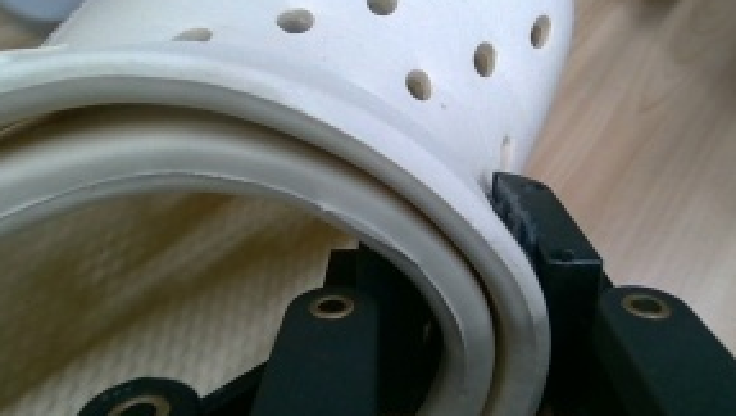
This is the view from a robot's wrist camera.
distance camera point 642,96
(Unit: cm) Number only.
28.1
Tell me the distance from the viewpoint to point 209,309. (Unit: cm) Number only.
19.4
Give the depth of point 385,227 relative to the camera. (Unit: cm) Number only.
7.3
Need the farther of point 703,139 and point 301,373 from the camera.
point 703,139
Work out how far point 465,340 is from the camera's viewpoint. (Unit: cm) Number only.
8.0
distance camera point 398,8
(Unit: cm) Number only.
9.7
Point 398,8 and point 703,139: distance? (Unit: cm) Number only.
25.3
